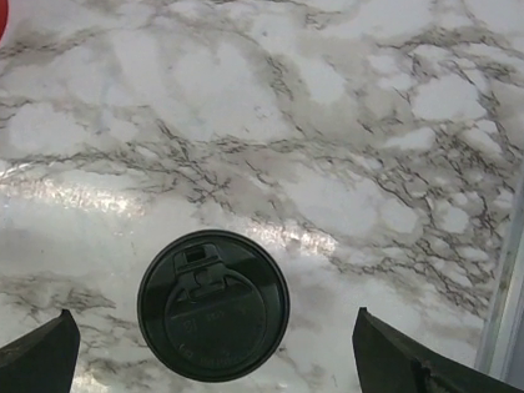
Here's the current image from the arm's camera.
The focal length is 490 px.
- Is the black lid small enough across to fit a 1.8 inches opening?
- No.
- Tell me the distance from the viewpoint to the black lid. Reply in plain English.
- Roughly 11.1 inches from the viewpoint.
